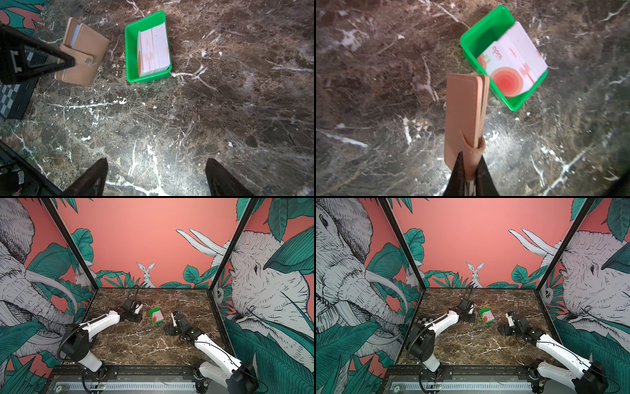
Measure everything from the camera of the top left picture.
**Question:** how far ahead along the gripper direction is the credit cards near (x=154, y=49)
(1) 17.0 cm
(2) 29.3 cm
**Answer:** 1

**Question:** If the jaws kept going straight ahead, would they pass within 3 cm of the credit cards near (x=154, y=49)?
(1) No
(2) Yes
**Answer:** 1

